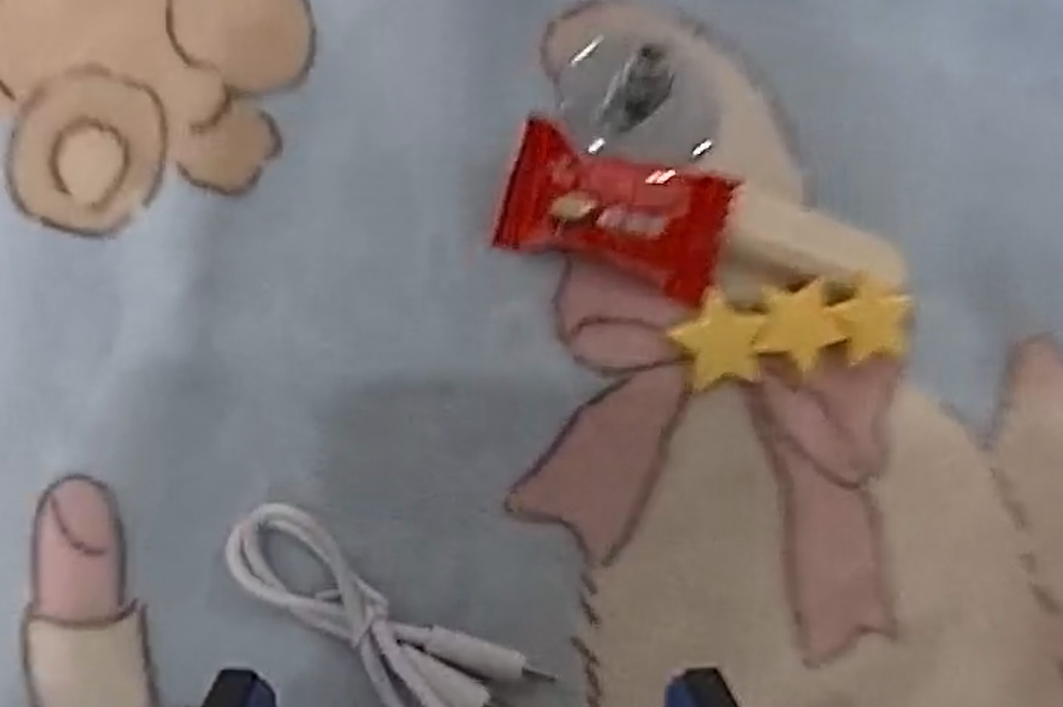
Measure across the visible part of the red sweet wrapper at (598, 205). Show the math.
Real size ≈ 4.7 cm
Endpoints: (507, 178), (720, 243)
Apparent size = √((720 - 507)² + (243 - 178)²) = 223 px
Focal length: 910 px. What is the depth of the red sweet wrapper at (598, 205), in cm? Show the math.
Depth = focal length × real size / apparent size = 910 × 4.7 / 223 = 19.2 cm
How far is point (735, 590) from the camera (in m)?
0.19
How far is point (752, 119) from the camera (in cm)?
20.3
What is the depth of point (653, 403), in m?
0.19
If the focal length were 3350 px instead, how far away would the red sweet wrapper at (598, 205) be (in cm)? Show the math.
Depth = focal length × real size / apparent size = 3350 × 4.7 / 223 = 70.6 cm
